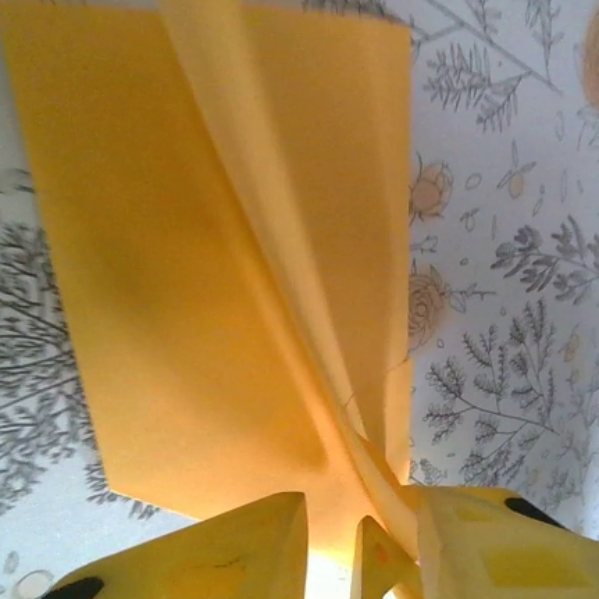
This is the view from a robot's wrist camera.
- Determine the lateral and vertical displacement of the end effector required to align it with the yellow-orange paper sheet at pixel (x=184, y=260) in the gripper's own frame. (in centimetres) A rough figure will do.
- Shift 4 centimetres to the left and 3 centimetres up.
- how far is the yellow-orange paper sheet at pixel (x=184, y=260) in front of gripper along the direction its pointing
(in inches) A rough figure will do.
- 2 inches.
